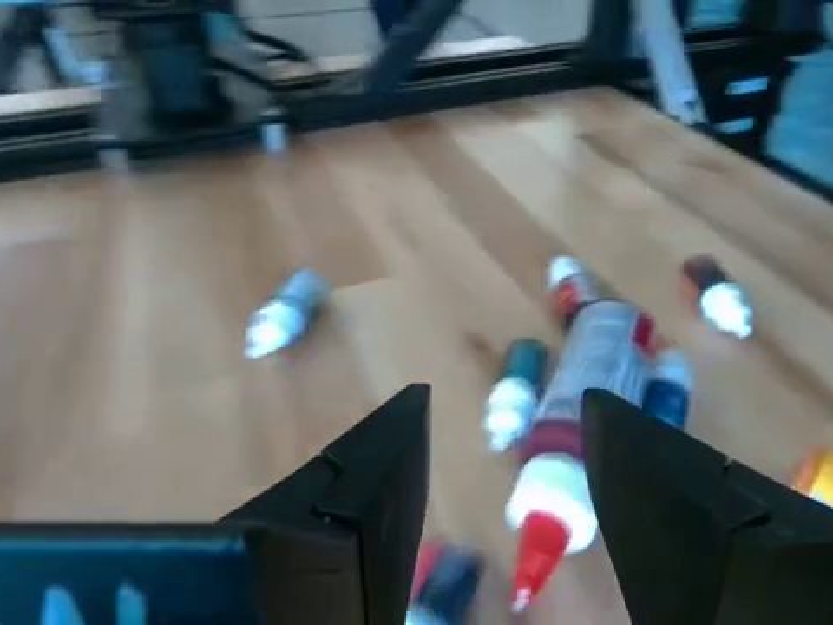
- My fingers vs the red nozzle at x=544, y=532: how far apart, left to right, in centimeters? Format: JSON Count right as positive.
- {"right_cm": 1.3}
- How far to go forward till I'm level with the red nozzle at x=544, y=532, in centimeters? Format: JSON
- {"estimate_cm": 3.9}
